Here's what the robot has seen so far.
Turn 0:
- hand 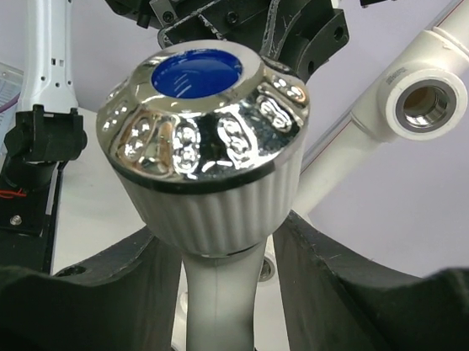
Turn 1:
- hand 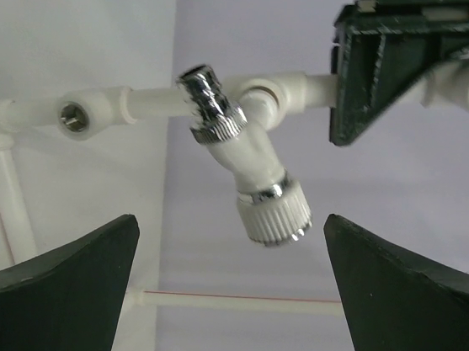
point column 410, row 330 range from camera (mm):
70
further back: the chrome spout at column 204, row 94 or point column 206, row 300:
point column 206, row 300
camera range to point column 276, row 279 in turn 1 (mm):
753
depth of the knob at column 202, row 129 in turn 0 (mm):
72
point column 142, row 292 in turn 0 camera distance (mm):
77
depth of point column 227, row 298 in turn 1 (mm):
567
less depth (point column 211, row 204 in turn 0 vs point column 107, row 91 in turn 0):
point column 211, row 204 in turn 0
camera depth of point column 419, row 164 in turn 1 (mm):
729
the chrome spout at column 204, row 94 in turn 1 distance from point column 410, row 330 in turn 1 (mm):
108
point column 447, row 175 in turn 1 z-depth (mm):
717
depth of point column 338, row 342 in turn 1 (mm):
112
